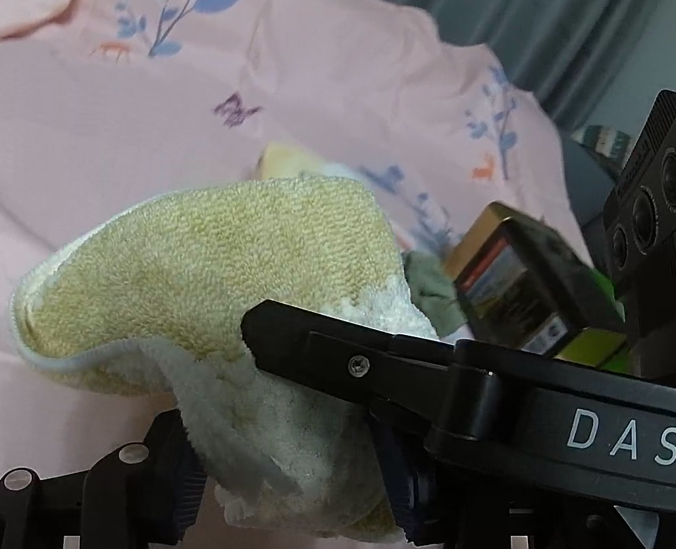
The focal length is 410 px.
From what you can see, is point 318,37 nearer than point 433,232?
No

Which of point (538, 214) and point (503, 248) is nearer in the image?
point (503, 248)

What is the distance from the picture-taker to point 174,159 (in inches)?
11.66

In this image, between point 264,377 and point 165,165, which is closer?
point 264,377

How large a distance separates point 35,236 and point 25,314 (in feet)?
0.35

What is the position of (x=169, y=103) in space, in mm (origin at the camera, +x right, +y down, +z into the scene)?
(-165, -172, 354)

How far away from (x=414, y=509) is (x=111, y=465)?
0.06m

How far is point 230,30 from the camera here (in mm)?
466

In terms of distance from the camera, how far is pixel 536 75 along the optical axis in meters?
1.17

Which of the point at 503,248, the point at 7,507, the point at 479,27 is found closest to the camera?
the point at 7,507

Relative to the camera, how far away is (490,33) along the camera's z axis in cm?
102.0

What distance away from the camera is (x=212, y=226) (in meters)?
0.11

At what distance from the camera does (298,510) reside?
95 mm

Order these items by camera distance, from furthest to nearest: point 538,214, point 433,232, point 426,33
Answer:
point 538,214
point 426,33
point 433,232

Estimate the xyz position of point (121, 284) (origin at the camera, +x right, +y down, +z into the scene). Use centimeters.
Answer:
(-5.8, 0.3, 9.8)

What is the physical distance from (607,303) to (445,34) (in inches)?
39.07

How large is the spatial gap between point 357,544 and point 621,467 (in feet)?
0.51

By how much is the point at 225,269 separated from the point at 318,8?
561mm

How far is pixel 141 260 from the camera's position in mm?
101

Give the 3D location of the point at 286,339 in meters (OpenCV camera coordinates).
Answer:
(-0.012, 0.015, 0.092)

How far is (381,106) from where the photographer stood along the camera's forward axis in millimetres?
588

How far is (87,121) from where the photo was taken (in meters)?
0.27

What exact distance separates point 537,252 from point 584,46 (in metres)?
1.33
